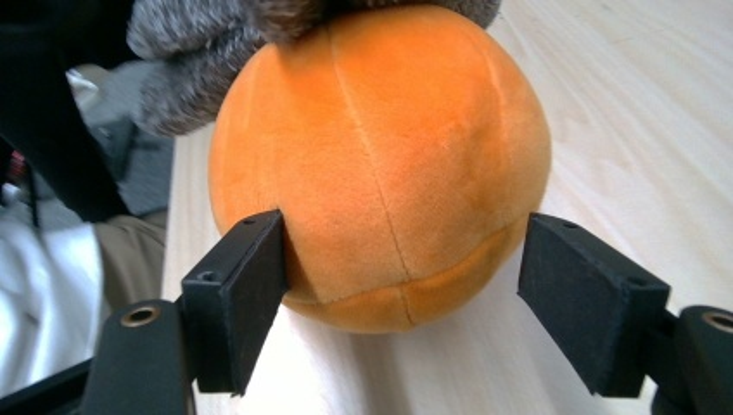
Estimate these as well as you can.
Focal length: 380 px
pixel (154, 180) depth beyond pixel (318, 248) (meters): 1.06
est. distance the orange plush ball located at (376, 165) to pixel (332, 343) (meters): 0.10
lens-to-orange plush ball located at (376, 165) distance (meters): 0.10
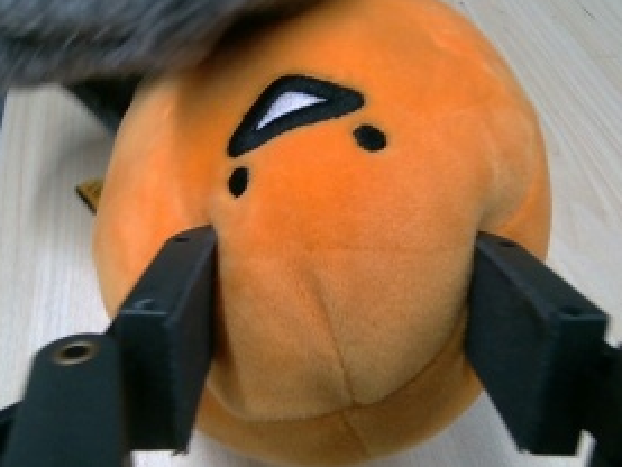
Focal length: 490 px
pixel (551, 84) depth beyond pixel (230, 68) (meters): 0.17
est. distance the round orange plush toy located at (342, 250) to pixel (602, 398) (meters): 0.04
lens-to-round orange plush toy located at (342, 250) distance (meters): 0.08
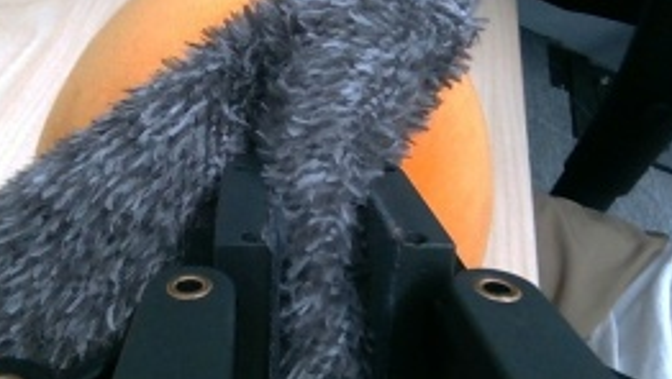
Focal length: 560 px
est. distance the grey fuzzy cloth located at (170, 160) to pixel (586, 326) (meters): 0.32
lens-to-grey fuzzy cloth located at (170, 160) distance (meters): 0.09
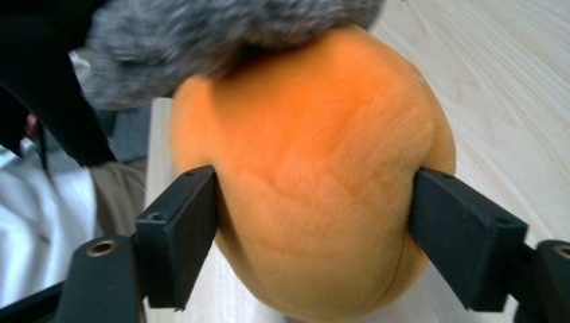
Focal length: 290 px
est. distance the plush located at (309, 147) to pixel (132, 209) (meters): 0.27
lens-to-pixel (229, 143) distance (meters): 0.09
